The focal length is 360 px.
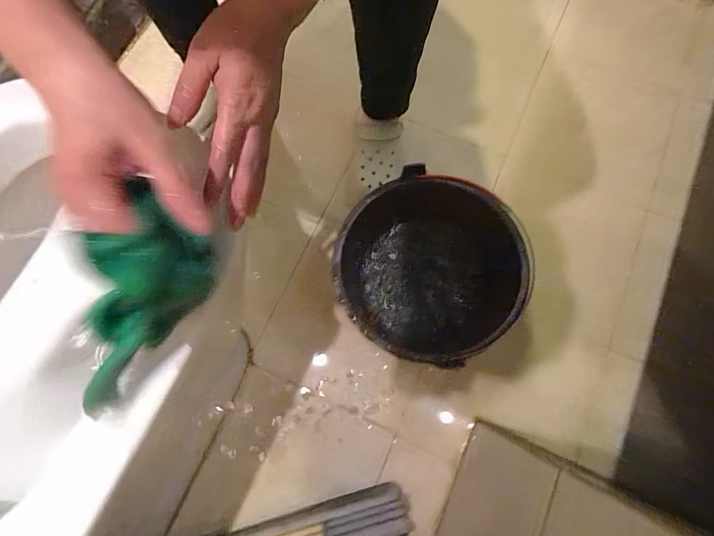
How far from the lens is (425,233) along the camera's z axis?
63.3cm

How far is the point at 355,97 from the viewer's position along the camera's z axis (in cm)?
73.0

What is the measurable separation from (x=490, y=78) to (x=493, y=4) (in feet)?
0.671

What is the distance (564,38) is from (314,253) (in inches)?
30.31

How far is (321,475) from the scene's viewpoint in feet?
2.044

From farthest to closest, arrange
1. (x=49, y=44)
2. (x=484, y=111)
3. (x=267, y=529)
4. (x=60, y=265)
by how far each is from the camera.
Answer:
1. (x=484, y=111)
2. (x=267, y=529)
3. (x=60, y=265)
4. (x=49, y=44)

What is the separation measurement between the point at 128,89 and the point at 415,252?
49.0 centimetres

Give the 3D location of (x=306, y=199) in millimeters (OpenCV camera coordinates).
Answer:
(-102, -139, 741)

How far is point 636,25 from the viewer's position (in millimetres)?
830

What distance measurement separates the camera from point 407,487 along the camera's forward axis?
2.040ft

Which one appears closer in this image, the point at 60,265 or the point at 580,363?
the point at 60,265

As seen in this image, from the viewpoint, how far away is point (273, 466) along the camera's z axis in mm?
615

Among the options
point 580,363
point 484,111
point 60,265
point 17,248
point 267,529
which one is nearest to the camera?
point 17,248

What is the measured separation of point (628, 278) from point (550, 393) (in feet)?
0.862

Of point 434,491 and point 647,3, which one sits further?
point 647,3

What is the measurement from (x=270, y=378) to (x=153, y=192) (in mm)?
511

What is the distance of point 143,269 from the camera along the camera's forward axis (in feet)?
0.698

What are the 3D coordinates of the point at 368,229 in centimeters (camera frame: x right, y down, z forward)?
(2.2, -7.0, 66.8)

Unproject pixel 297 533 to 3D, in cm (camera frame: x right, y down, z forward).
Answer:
(-9.2, 41.5, 56.8)

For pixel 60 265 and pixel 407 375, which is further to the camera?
pixel 407 375

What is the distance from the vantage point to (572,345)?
2.306ft

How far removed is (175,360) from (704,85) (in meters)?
1.106

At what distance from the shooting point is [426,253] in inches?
24.79
